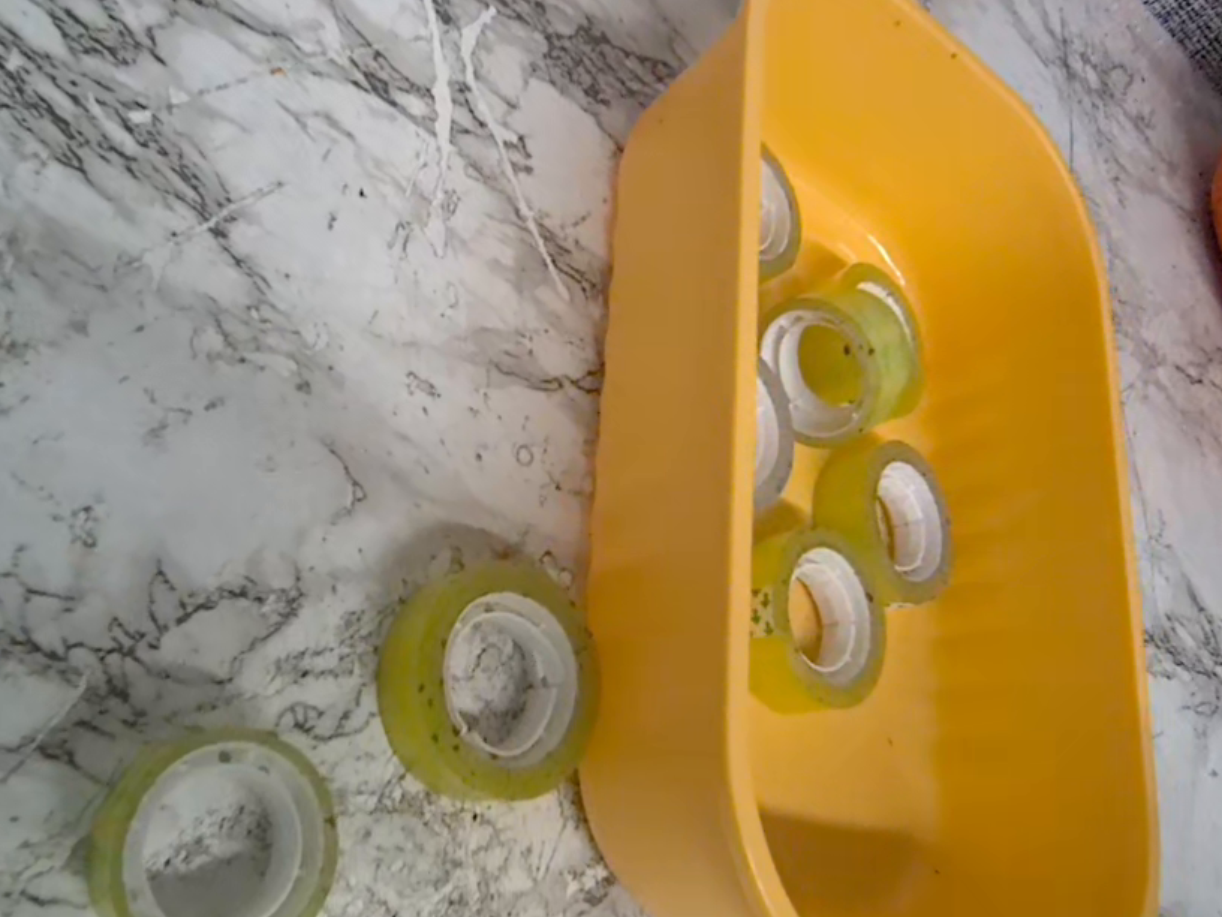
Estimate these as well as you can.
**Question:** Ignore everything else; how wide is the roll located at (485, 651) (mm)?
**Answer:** 48

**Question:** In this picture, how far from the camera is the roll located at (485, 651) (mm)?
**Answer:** 219

